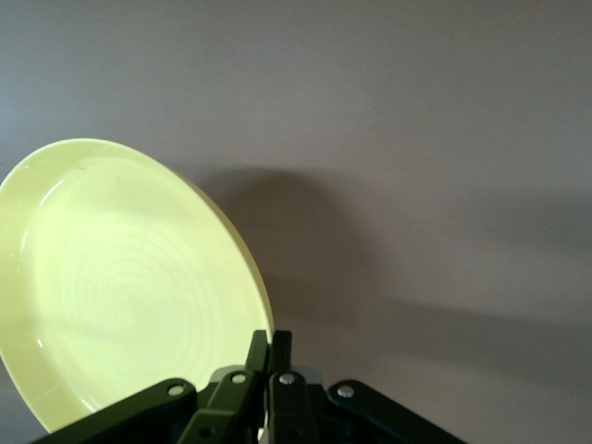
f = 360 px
[request] what depth is pixel 16,242 at
Tell me briefly.
[reply] 0.217 m.
[request] distance from camera to pixel 293,147? Tell me briefly.
[reply] 0.232 m from the camera.
[request] Is the gap between the camera and pixel 344,237 smaller than 0.4 m? Write 1 for yes and 0 for no.
[reply] 1
